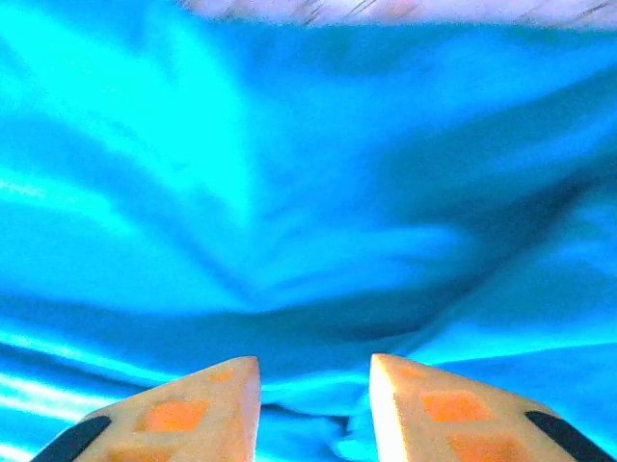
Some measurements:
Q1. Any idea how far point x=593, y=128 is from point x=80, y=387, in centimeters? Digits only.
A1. 21.4

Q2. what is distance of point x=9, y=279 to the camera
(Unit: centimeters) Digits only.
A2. 14.8

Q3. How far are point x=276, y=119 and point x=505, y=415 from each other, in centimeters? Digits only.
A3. 9.4

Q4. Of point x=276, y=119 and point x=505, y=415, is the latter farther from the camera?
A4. no

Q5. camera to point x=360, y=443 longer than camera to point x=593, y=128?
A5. yes

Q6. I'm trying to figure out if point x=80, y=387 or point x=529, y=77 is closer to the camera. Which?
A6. point x=529, y=77

